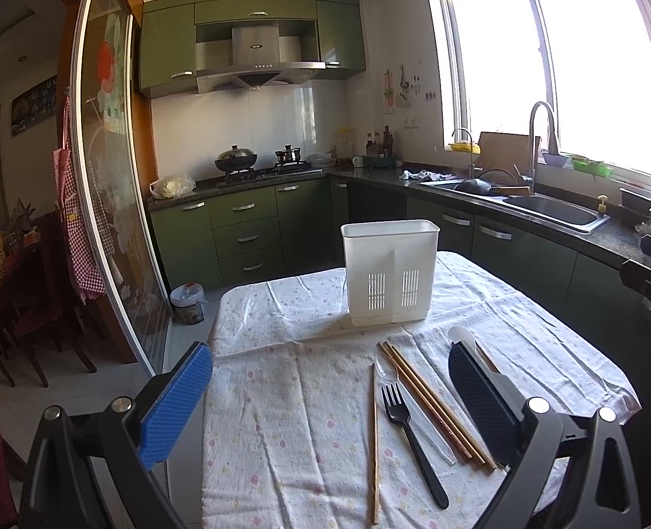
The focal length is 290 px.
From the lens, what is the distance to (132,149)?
4.402 feet

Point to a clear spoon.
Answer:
(386, 369)

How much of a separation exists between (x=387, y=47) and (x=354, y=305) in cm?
217.3

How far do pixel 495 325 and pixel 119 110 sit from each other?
1.86m

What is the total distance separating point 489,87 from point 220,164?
184.1cm

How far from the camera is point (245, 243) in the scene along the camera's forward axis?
1.94 m

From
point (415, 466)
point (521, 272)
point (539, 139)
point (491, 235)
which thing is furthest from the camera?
point (539, 139)

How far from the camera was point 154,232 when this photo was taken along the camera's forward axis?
1654mm

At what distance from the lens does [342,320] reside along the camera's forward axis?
480 mm

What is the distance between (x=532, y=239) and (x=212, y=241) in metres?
1.80

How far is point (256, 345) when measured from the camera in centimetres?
43.6

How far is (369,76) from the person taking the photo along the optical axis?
1.98 m

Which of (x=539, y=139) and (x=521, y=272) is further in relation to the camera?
(x=539, y=139)

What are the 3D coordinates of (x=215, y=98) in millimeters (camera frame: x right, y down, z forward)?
(-901, -1359, 1938)

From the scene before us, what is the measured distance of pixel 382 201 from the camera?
1422 mm

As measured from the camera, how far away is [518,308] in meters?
0.44

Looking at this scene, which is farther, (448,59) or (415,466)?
(448,59)

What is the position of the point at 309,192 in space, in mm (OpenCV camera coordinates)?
(-114, -510, 1978)
